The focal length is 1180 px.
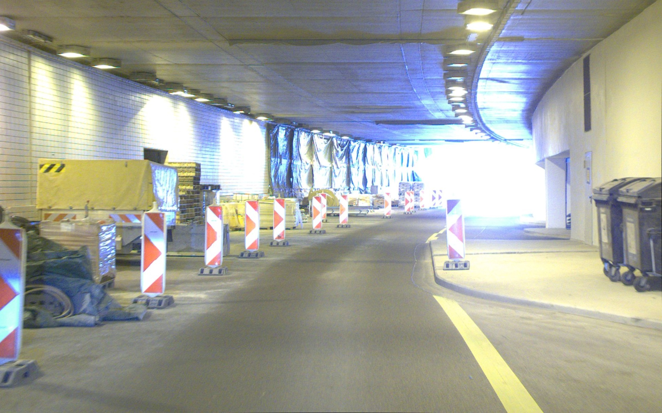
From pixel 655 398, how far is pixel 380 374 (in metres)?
2.25

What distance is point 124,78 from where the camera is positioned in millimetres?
30776

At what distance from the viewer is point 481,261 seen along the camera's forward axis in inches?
865

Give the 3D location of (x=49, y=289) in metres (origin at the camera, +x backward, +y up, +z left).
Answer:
(-13.02, -0.96, 3.08)

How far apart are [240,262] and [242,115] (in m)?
23.8

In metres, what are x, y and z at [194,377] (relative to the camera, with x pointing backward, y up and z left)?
(-9.39, -1.39, 1.07)

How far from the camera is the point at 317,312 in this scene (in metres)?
14.4

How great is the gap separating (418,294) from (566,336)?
486 cm

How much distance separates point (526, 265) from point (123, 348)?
1086 cm

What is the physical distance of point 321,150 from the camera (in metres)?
63.4

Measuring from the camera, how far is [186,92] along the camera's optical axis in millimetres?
35679

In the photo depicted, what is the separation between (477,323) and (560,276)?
475cm

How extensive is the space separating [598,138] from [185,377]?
18.5m

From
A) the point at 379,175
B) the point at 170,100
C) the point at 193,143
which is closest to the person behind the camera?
the point at 170,100

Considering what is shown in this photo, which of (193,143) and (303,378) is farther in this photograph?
(193,143)

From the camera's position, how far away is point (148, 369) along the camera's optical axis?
32.2 feet

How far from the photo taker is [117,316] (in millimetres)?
13184

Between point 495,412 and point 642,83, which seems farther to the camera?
point 642,83

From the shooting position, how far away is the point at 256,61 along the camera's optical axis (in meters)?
28.1

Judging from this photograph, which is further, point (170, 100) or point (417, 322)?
point (170, 100)

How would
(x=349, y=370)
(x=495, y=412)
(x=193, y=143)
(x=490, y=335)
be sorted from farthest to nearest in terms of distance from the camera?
(x=193, y=143) → (x=490, y=335) → (x=349, y=370) → (x=495, y=412)

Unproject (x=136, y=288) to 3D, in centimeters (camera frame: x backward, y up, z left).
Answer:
(-1736, -126, 283)

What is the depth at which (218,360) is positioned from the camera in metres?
10.3
